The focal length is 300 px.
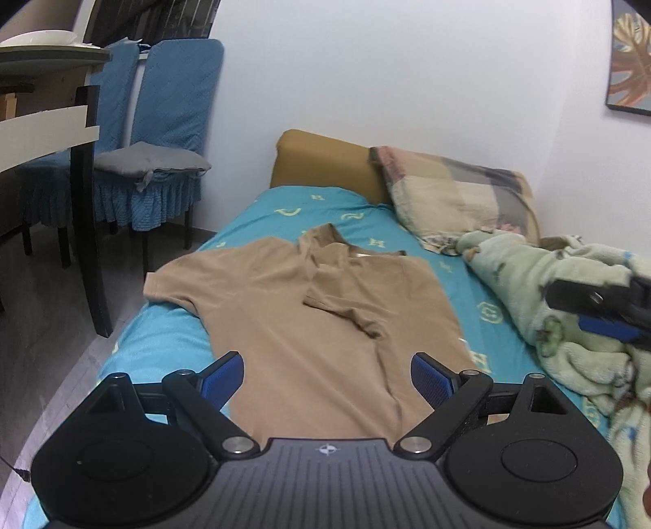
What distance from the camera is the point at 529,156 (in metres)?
1.008

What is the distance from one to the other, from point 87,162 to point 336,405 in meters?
0.691

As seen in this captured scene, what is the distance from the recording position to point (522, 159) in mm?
1017

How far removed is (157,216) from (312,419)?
0.835 meters

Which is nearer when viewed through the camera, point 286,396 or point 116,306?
point 286,396

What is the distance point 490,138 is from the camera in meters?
0.994

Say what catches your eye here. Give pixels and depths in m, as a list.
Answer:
- chair (163, 134): 0.982 m
- pillow (459, 195): 0.866 m
- shirt (321, 325): 0.382 m
- blanket (529, 285): 0.515 m
- bed (171, 346): 0.296 m

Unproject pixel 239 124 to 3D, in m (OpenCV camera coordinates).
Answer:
(-0.348, -0.624, 1.033)

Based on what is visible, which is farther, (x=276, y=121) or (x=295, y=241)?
(x=276, y=121)

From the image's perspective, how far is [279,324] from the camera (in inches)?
14.25

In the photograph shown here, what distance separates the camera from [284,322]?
0.368 meters

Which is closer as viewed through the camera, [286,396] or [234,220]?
[286,396]

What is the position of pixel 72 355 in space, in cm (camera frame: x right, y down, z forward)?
(-75.7, 21.1, 63.6)

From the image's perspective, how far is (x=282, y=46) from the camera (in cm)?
87.4

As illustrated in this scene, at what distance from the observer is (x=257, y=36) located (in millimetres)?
850

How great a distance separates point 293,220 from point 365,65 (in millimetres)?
746

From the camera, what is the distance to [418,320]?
1.426ft

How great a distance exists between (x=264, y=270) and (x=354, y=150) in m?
0.722
